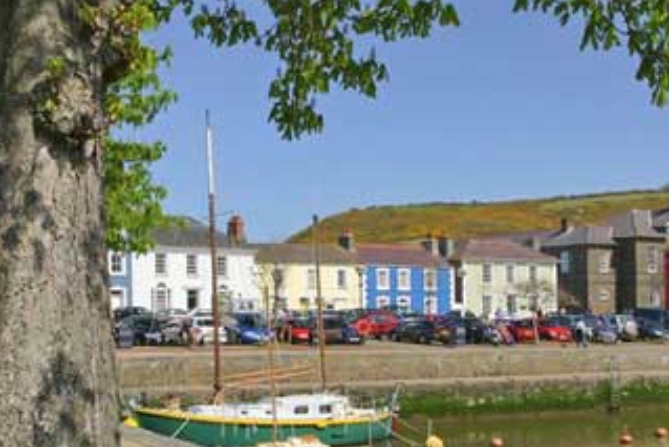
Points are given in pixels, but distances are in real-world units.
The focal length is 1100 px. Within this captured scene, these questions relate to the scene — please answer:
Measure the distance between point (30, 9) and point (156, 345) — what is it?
45.8m

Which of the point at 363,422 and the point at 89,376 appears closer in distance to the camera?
the point at 89,376

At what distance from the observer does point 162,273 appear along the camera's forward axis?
7094cm

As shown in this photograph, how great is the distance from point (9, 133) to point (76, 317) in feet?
2.87

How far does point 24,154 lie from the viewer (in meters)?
4.76

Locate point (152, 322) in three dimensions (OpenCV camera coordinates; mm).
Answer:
(-8484, 4583, 50506)

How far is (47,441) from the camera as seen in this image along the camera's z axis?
15.0 feet

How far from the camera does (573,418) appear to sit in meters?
44.2

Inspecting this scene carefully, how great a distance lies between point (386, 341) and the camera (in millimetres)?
59063

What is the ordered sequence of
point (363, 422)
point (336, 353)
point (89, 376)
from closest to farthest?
point (89, 376) < point (363, 422) < point (336, 353)

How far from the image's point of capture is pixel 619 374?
4857cm

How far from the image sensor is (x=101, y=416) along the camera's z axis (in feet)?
15.6

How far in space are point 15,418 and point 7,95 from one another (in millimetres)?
1426

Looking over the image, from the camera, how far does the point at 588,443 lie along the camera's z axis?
1498 inches

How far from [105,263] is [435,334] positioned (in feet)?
172

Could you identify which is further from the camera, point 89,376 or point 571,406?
point 571,406

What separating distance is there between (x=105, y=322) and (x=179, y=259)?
221 feet

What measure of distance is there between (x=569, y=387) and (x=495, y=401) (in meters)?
4.24

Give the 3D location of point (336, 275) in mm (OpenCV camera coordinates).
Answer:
(123, 3751, 78185)

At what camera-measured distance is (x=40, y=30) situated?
4812mm

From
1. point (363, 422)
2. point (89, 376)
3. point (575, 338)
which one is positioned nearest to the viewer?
point (89, 376)

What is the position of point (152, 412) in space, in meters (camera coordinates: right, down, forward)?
(-4.91, 5.08, 29.11)
